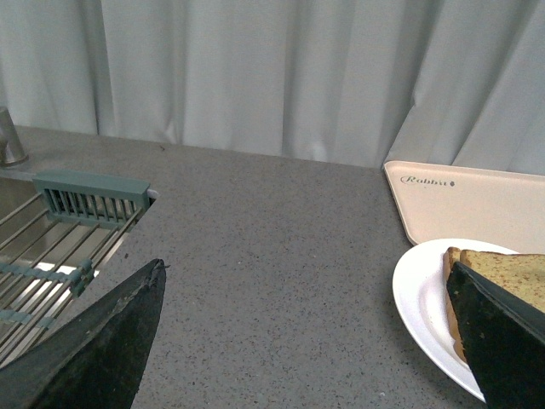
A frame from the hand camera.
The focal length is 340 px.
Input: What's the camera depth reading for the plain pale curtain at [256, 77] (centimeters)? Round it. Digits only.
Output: 60
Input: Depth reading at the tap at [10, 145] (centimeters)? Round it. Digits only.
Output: 61
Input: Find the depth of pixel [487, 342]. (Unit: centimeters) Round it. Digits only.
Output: 8
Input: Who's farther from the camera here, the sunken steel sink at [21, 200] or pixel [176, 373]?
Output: sunken steel sink at [21, 200]
